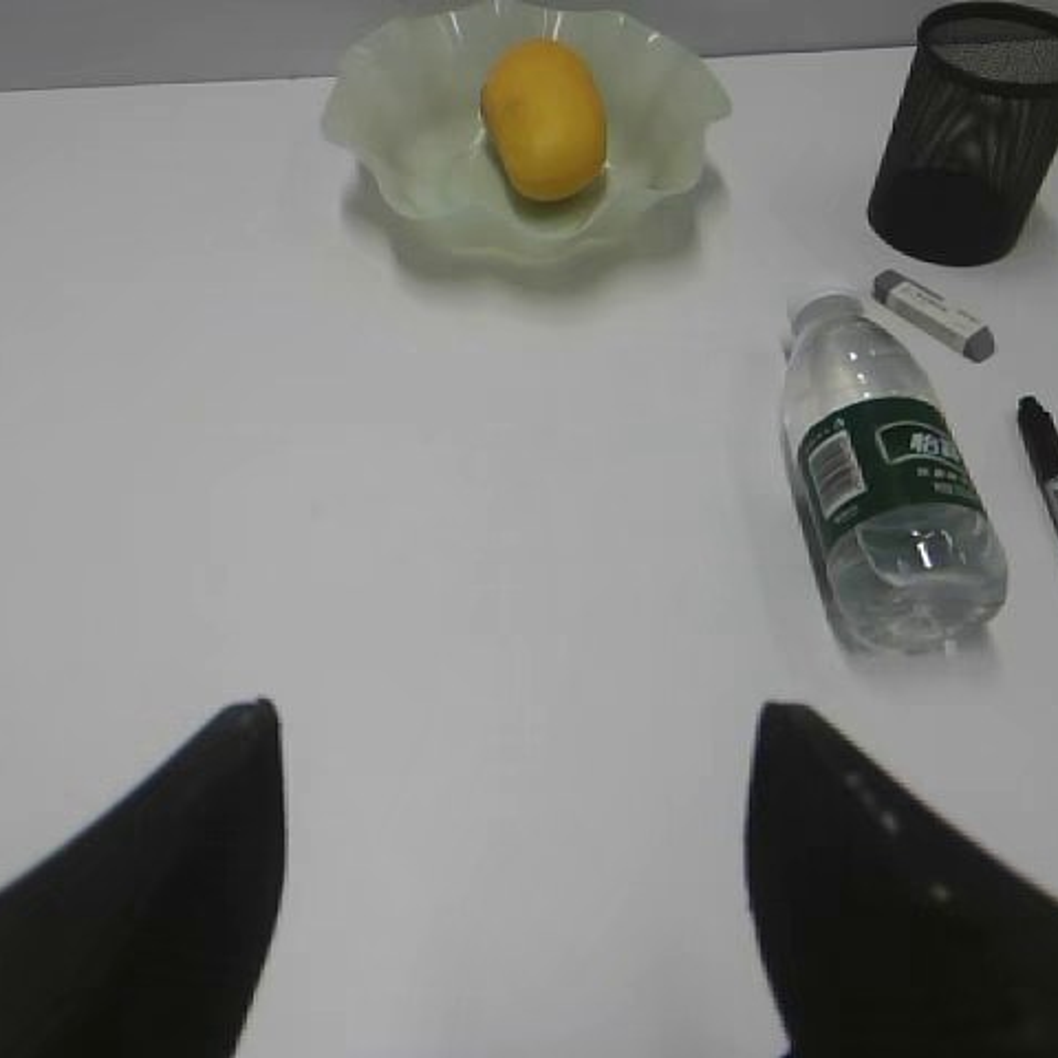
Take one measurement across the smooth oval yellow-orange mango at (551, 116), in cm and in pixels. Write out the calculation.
Real span ≈ 6.1 cm
Endpoints: (492, 140), (600, 97)
Apparent span = √((600 - 492)² + (140 - 97)²) = 116 px
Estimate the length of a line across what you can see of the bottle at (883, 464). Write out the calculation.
Real span ≈ 5.6 cm
Endpoints: (808, 497), (951, 435)
Apparent span = √((951 - 808)² + (497 - 435)²) = 156 px
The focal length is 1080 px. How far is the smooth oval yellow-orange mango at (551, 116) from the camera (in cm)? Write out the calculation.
Depth = focal length · real span / apparent span = 1080 · 6.1 / 116 = 56.8 cm
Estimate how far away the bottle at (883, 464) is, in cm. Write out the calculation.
Depth = focal length · real span / apparent span = 1080 · 5.6 / 156 = 38.8 cm
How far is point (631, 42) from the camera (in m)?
0.610
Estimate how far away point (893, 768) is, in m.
0.377
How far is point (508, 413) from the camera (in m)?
0.489
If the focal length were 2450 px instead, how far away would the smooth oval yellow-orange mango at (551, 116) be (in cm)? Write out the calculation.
Depth = focal length · real span / apparent span = 2450 · 6.1 / 116 = 128.8 cm
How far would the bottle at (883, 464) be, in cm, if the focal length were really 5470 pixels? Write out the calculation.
Depth = focal length · real span / apparent span = 5470 · 5.6 / 156 = 196.4 cm
